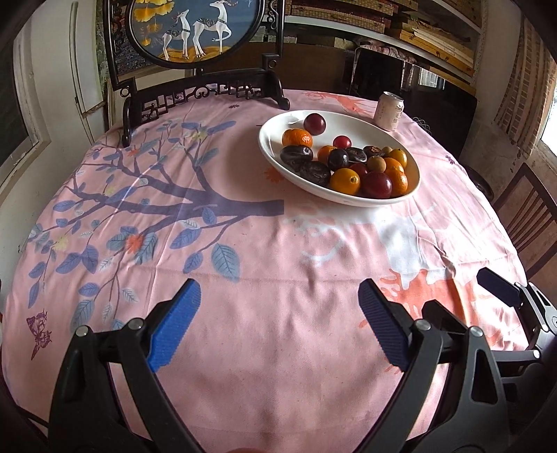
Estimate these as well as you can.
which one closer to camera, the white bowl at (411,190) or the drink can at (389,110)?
white bowl
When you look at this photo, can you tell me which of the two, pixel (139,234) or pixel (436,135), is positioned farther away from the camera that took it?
pixel (436,135)
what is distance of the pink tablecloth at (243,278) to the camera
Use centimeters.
18.8
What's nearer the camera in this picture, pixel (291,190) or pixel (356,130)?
pixel (291,190)
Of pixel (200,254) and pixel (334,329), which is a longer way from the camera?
pixel (200,254)
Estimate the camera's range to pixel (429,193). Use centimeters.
29.1
